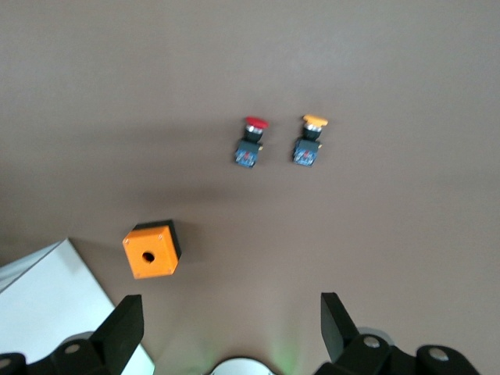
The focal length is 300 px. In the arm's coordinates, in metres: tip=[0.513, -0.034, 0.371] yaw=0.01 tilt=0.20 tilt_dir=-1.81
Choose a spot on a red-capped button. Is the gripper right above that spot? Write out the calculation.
Red-capped button: at (254, 121)
Going straight down, the gripper lands at: (253, 160)
Error right in the picture ≈ 0.003 m
Error up in the picture ≈ 0.062 m
Picture right, in the arm's axes = (cos(yaw), sin(yaw)) = (cos(0.01), sin(0.01)) = (1.000, 0.010)
Picture up, in the arm's axes = (-sin(yaw), cos(yaw)) = (-0.010, 1.000)
Move = error right · picture right + error up · picture up = 0.003 · (1.000, 0.010) + 0.062 · (-0.010, 1.000) = (0.002, 0.062) m
New position = tip + move = (0.513, -0.034) + (0.002, 0.062) = (0.515, 0.028) m
Distance to move = √(0.002² + 0.062²) = 0.062 m
Lined up (within 0.02 m)? 0.062 ≥ 0.02, so no
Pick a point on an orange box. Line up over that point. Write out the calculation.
Orange box: at (151, 248)
Going straight down, the gripper lands at: (253, 160)
Error right in the picture ≈ -0.171 m
Error up in the picture ≈ -0.143 m
Picture right, in the arm's axes = (cos(yaw), sin(yaw)) = (cos(0.01), sin(0.01)) = (1.000, 0.010)
Picture up, in the arm's axes = (-sin(yaw), cos(yaw)) = (-0.010, 1.000)
Move = error right · picture right + error up · picture up = -0.171 · (1.000, 0.010) + (-0.143) · (-0.010, 1.000) = (-0.170, -0.145) m
New position = tip + move = (0.513, -0.034) + (-0.170, -0.145) = (0.343, -0.179) m
Distance to move = √((-0.170)² + (-0.145)²) = 0.223 m
Lined up before moving (within 0.02 m)? 0.223 ≥ 0.02, so no
